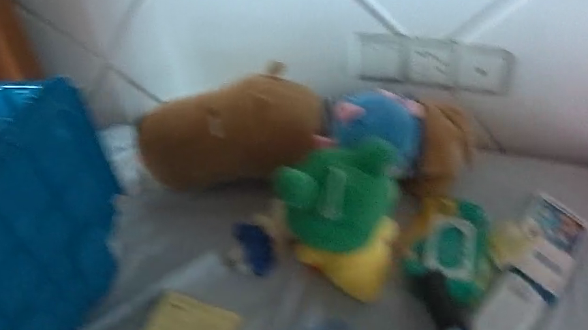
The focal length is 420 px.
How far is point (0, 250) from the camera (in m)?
0.329
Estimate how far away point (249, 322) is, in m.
0.500
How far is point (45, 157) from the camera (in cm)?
35.9
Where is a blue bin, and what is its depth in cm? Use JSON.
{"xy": [4, 259], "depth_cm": 33.5}
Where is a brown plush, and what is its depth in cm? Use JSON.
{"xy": [254, 126], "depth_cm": 55.0}
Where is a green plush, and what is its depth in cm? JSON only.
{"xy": [337, 194], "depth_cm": 41.7}
